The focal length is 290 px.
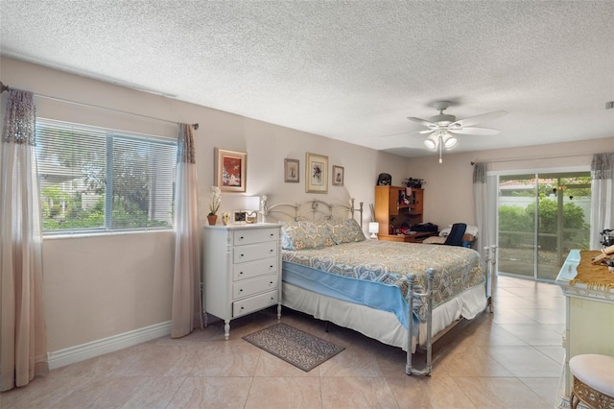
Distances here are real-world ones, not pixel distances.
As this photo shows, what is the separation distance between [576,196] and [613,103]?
2.97 metres

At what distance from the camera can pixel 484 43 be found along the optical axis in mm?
2029

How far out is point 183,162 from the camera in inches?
126

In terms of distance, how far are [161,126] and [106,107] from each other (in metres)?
0.52

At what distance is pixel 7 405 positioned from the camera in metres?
2.05

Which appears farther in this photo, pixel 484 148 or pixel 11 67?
pixel 484 148

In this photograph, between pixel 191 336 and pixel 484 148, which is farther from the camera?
pixel 484 148

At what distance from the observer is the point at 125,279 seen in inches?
116

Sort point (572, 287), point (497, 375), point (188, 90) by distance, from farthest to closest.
point (188, 90)
point (497, 375)
point (572, 287)

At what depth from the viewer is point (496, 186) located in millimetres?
6004

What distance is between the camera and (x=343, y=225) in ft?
15.4

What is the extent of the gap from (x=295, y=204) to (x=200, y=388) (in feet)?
9.17

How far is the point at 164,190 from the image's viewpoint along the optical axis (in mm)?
3266

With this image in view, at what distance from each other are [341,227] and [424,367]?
2337mm

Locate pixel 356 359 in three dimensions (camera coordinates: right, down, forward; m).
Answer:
(0.46, 1.43, 2.72)

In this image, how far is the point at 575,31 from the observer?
1.87 metres

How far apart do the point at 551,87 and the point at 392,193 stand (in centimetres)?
344

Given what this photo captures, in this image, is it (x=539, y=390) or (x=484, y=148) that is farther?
(x=484, y=148)

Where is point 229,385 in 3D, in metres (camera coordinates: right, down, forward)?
(-0.61, 1.43, 2.32)

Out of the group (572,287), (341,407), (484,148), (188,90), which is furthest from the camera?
(484,148)

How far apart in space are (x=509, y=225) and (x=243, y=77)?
233 inches

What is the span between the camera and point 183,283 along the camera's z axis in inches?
125

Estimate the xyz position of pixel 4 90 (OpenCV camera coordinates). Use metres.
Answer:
(-2.35, -0.88, 2.29)
